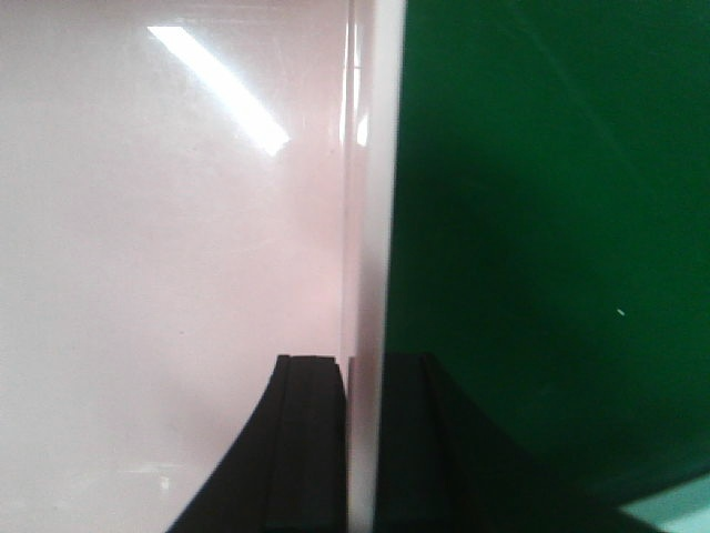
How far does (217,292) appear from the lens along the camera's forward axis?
20.1cm

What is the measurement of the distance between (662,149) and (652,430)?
0.434 feet

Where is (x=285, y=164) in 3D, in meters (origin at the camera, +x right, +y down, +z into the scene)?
(-0.025, -0.030, 0.197)

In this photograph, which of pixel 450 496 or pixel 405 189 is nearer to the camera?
pixel 450 496

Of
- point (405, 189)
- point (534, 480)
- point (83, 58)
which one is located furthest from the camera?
point (405, 189)

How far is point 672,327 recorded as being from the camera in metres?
0.259

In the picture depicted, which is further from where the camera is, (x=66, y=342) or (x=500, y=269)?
(x=500, y=269)

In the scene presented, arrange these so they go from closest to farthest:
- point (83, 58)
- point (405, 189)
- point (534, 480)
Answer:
point (534, 480), point (83, 58), point (405, 189)

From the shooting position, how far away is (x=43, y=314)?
194mm

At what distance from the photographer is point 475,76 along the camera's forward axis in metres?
0.239

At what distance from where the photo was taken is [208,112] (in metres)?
0.189

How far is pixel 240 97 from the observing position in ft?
0.621

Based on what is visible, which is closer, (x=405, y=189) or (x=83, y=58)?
(x=83, y=58)

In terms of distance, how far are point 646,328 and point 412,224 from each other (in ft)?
0.411

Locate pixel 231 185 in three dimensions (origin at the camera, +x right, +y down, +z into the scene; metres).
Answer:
(-0.044, -0.022, 0.195)

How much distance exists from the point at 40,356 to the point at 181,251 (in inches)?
2.43

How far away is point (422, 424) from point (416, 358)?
19 millimetres

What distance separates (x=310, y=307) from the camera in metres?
0.207

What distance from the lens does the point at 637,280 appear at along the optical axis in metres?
0.260

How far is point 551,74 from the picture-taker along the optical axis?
253 mm

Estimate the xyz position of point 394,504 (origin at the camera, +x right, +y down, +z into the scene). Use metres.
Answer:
(0.005, 0.035, 0.075)

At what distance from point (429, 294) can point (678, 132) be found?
0.142 meters

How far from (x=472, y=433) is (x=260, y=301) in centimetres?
13.2
